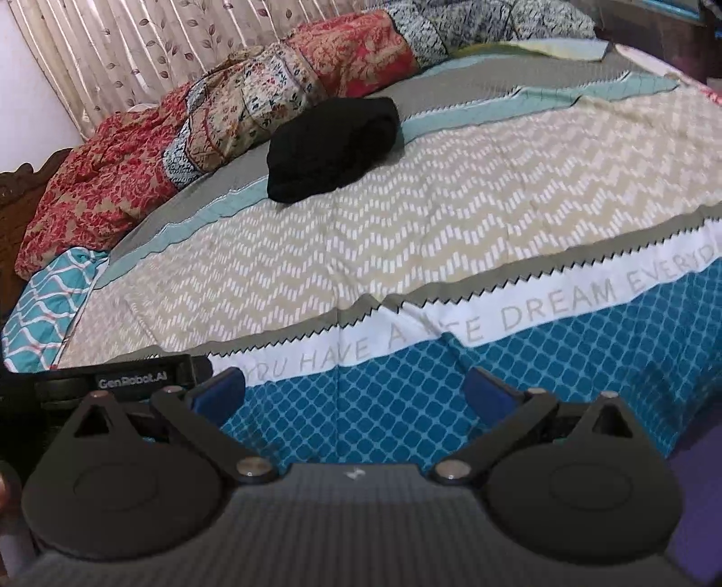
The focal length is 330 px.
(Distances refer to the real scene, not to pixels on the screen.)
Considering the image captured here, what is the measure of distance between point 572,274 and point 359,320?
16.5cm

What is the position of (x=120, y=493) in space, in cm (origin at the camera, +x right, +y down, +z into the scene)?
(-4.0, 3.6, 3.9)

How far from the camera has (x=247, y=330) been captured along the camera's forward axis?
1.027 feet

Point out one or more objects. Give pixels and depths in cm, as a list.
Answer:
- curtain (135, 40): 84.7 cm

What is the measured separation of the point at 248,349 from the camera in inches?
11.72

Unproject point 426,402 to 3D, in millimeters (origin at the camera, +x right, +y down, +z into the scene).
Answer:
(44, 72, 195)

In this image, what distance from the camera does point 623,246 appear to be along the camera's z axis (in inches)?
7.52

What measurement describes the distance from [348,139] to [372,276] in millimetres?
206

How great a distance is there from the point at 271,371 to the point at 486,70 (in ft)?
2.049

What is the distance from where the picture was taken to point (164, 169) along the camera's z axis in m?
0.669

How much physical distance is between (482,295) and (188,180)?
0.710m

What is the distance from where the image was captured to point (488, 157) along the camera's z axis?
32.7 centimetres

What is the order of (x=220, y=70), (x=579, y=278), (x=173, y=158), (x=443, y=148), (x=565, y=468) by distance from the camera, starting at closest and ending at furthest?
1. (x=565, y=468)
2. (x=579, y=278)
3. (x=443, y=148)
4. (x=173, y=158)
5. (x=220, y=70)

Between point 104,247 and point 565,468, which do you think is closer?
point 565,468

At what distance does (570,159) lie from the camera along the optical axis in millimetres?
274

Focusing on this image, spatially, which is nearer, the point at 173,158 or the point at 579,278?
the point at 579,278

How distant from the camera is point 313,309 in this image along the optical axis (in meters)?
0.293

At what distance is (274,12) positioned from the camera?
3.004 feet
